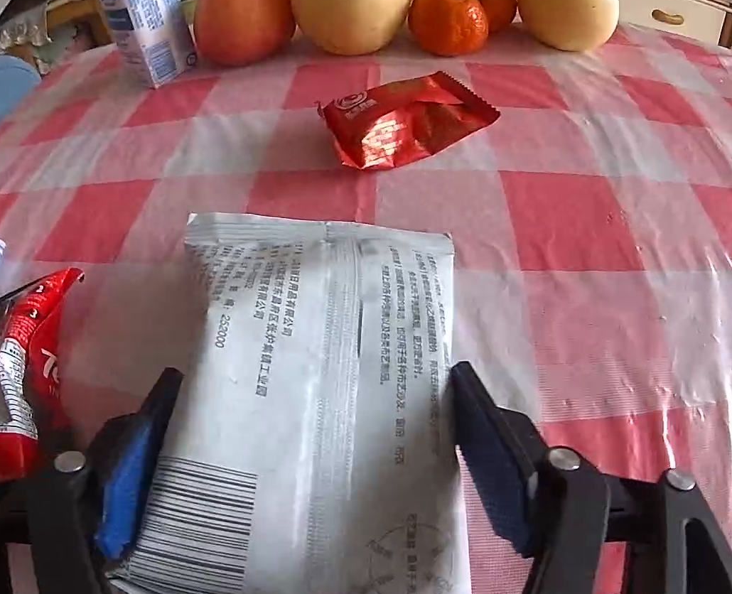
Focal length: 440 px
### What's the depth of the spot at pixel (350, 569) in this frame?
7.8 cm

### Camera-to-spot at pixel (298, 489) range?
8.5 cm

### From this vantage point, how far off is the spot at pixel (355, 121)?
17.8 cm

